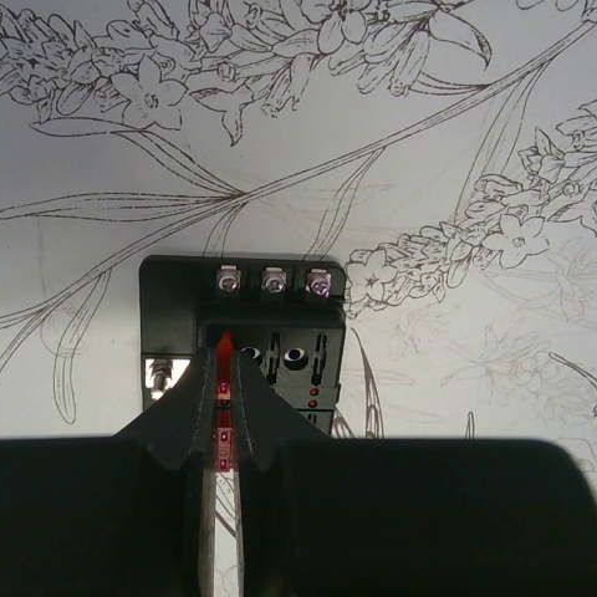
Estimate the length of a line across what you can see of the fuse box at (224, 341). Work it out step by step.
Physical size ≈ 7.0 cm
Endpoints: (141, 338), (343, 346)
Size in pixels = √((343 − 141)² + (346 − 338)²) = 202 px
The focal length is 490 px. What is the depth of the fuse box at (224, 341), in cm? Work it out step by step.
Distance from the camera = focal length × physical size / size in pixels = 490 × 7.0 / 202 = 17.0 cm
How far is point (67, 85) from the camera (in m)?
0.15
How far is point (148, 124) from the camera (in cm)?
15.2
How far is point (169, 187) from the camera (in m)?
0.16
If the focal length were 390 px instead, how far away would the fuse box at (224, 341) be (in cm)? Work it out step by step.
Distance from the camera = focal length × physical size / size in pixels = 390 × 7.0 / 202 = 13.5 cm
